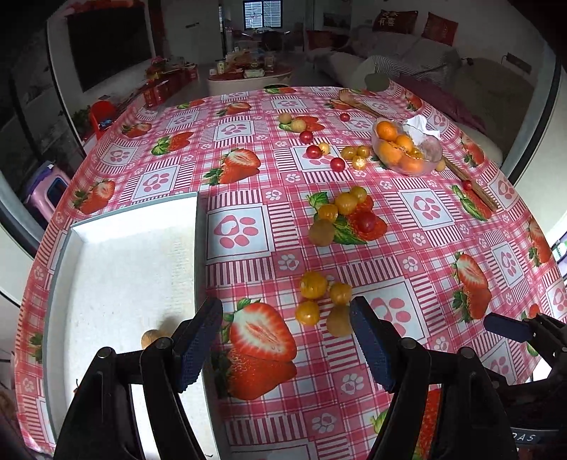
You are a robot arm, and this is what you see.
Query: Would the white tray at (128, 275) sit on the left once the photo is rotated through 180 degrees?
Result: No.
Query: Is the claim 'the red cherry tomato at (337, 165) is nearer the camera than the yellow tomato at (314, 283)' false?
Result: Yes.
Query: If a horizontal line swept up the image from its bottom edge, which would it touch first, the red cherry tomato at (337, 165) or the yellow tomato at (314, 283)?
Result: The yellow tomato.
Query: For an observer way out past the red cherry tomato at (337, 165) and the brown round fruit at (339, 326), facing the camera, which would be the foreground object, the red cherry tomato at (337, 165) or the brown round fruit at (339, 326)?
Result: The red cherry tomato.
